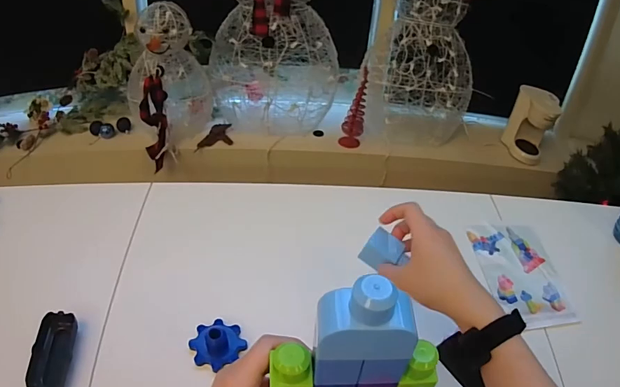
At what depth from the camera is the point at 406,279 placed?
397 millimetres

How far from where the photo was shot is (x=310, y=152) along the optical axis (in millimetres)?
1437

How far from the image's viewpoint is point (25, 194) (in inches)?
25.77

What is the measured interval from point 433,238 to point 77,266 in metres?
0.48

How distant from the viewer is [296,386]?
28.7 centimetres

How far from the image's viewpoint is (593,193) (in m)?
1.03

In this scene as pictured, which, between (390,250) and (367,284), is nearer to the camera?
(367,284)

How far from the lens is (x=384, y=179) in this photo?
4.767ft

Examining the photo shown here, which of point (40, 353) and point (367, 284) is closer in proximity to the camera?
point (367, 284)

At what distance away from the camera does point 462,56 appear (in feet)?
4.38

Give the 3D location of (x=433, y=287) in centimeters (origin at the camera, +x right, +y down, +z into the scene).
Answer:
(11.2, 8.5, 37.5)

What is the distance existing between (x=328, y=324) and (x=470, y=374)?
19.8 cm

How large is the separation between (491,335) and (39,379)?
494 mm

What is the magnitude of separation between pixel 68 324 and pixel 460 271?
462 millimetres

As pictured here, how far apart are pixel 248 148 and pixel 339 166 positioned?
305 mm

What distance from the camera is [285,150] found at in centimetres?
142.9

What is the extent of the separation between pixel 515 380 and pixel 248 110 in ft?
4.02

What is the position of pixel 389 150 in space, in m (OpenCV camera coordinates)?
(0.265, -0.148, 1.436)

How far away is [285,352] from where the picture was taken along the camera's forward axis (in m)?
0.28

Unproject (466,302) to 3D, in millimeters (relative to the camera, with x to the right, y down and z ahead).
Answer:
(139, 95, 356)
